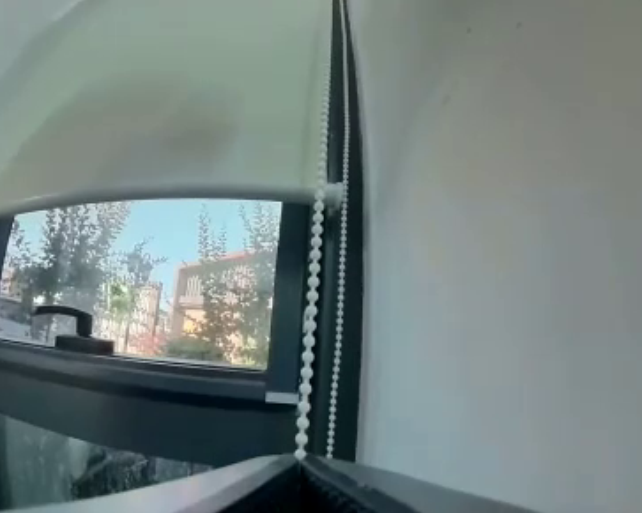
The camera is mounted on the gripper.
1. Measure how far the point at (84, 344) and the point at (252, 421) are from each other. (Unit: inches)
Approx. 11.7 inches.
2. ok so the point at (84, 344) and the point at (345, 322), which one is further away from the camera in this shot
The point at (84, 344).
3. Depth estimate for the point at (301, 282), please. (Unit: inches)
Approx. 10.6 inches.
